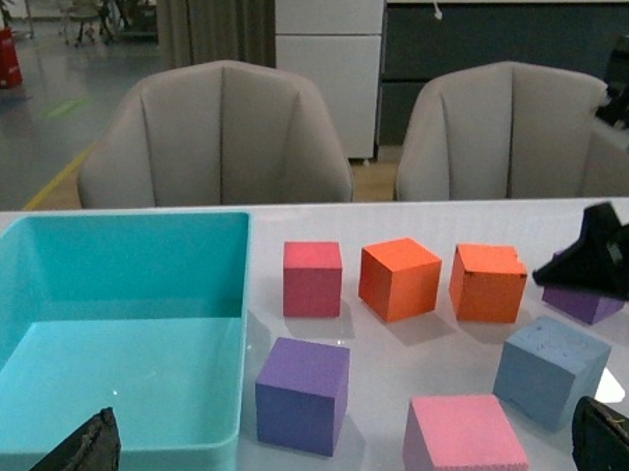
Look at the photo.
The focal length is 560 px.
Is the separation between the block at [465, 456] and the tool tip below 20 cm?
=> No
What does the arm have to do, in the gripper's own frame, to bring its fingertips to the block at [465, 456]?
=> Right: 10.3 cm, down: 18.6 cm, forward: 16.1 cm
